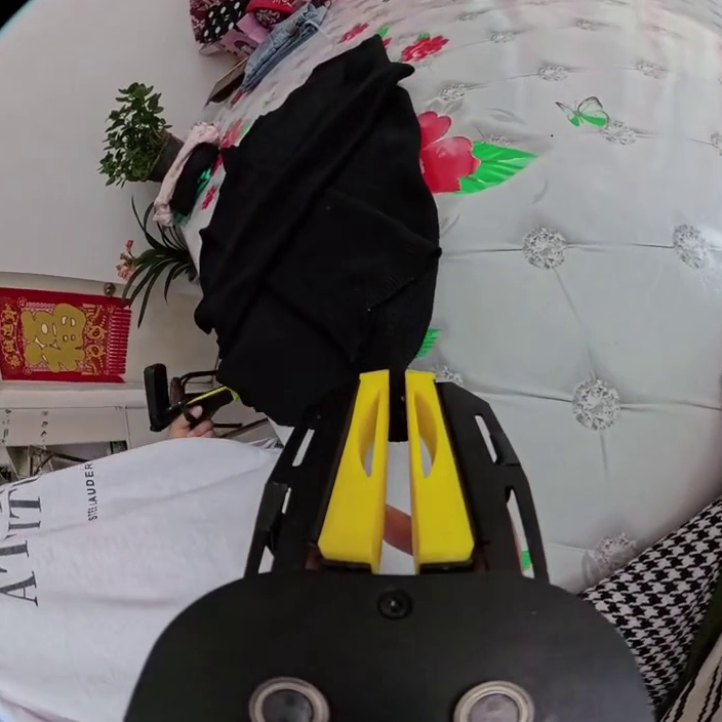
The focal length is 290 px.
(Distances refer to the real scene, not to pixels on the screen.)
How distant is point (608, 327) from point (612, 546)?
6.37 inches

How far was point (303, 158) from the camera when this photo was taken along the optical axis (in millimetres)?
356

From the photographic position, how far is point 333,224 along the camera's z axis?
0.318m

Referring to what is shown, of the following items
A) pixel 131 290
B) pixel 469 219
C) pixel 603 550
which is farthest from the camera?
pixel 131 290

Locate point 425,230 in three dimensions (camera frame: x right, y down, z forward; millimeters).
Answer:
(58, -121, 247)

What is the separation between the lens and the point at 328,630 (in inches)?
1.46

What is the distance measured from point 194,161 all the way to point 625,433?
3.671 feet

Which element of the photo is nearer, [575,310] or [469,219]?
[575,310]

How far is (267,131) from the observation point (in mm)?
498

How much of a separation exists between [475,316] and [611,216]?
0.140 meters

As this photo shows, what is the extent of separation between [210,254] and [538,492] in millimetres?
645

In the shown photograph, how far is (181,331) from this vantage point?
1.956m

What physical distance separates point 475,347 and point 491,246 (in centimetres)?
8.5

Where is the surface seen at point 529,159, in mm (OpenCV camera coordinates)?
(144, -181, 191)

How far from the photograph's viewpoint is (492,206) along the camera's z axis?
0.212m

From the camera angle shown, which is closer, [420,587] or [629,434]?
[420,587]

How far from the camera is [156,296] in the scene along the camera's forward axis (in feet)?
5.300

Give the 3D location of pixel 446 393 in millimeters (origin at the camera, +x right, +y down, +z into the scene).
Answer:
(31, 12, 100)

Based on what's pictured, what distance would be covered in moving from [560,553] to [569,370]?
14.1 cm

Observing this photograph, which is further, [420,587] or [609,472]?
[609,472]

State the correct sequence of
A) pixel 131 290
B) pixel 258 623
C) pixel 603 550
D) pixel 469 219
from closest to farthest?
pixel 258 623
pixel 603 550
pixel 469 219
pixel 131 290

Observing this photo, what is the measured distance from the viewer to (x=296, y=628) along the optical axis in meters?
0.037

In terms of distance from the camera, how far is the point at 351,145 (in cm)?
31.8
